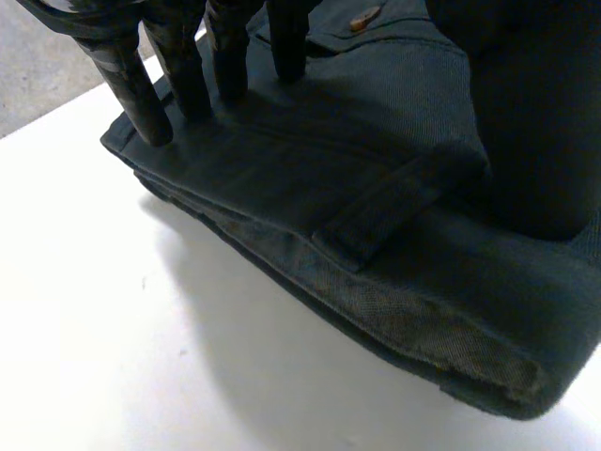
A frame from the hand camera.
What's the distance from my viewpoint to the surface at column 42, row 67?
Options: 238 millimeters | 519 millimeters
519 millimeters
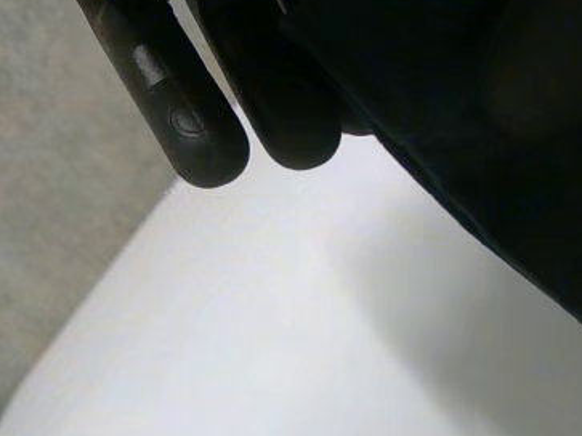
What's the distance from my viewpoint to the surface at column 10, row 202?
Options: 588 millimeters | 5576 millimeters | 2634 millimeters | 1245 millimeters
588 millimeters
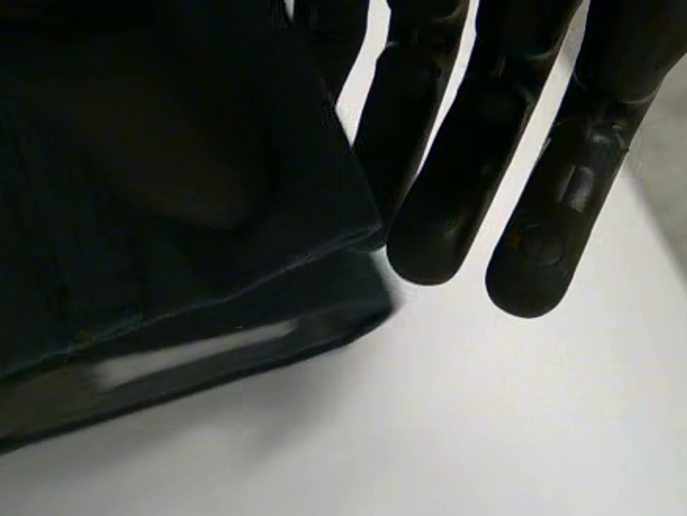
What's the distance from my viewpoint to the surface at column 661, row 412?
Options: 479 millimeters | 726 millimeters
479 millimeters
